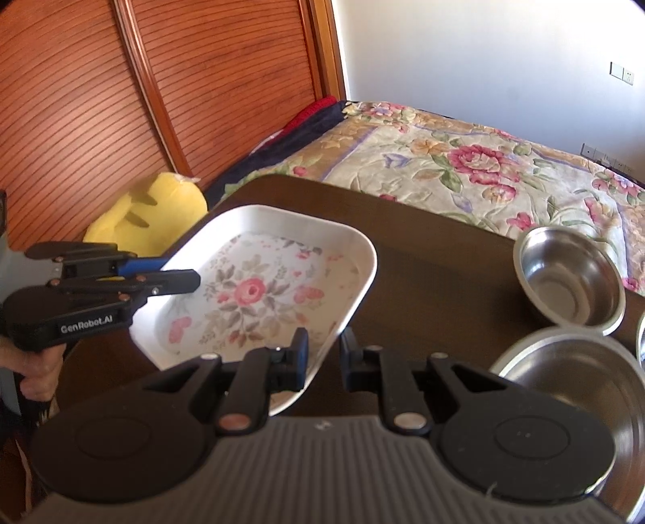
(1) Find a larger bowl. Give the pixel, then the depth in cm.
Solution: (564, 387), 16.8 cm
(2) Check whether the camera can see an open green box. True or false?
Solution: false
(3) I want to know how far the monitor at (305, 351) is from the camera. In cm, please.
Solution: I'd need a view that shows the monitor, and this one doesn't.
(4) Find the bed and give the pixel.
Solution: (464, 169)
